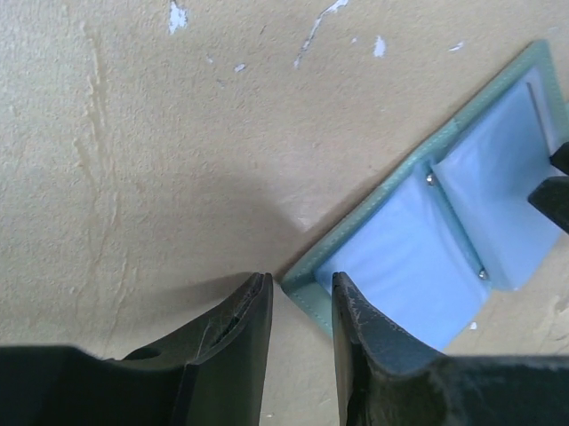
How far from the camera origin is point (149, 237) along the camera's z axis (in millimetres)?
136

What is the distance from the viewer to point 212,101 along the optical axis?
0.13 meters

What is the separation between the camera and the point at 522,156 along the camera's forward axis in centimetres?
17.0

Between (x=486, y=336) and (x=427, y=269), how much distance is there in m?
0.09

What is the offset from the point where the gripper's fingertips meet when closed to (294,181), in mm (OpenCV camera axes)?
(-3, -38, -2)

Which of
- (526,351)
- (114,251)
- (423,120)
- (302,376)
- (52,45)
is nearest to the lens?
(52,45)

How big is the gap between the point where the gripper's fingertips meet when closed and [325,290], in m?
0.02

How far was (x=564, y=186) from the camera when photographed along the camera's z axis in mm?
135

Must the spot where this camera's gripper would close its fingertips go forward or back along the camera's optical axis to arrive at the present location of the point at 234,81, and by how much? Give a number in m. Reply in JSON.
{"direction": "back", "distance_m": 0.020}

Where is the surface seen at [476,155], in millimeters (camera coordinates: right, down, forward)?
(84, -25, 160)

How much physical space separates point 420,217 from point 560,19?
0.11 metres

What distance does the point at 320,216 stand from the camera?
155mm

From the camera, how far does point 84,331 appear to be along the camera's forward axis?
0.14 m

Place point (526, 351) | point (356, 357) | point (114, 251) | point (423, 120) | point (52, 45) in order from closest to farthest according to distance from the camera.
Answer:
point (356, 357) → point (52, 45) → point (114, 251) → point (423, 120) → point (526, 351)

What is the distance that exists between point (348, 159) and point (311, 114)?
24mm

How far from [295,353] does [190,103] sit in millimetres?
116

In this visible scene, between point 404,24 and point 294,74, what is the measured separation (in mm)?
48

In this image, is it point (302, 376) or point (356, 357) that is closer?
point (356, 357)

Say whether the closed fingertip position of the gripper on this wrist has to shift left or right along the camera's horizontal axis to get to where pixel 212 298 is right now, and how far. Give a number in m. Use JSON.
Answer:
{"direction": "left", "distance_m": 0.034}

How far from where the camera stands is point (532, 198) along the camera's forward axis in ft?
0.48

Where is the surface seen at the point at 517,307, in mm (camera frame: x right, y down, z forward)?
(143, 58, 220)

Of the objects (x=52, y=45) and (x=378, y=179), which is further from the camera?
(x=378, y=179)

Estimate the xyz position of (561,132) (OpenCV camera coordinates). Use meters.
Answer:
(0.138, -0.040, 0.177)

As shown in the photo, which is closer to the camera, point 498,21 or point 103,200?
point 103,200

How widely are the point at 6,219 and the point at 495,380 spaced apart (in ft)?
0.44

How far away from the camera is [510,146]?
0.545 feet

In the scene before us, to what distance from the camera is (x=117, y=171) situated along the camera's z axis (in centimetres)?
12.6
